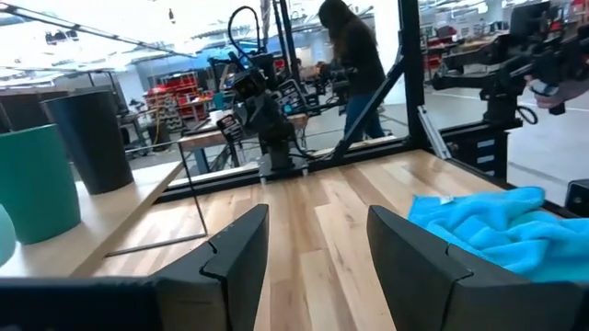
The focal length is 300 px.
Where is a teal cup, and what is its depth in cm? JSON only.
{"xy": [38, 185], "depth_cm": 26.8}
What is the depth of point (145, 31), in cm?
488.8
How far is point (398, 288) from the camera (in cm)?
8.2
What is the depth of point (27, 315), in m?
0.04
